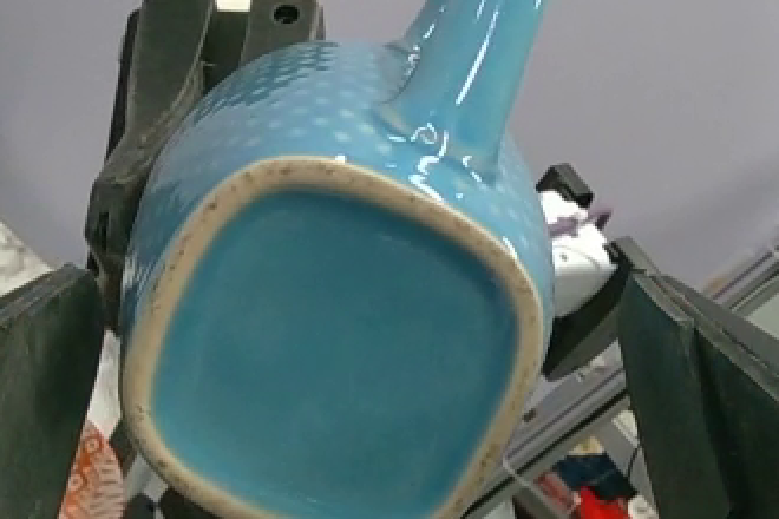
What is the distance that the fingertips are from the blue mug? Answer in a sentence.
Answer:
That's about 3.5 centimetres.
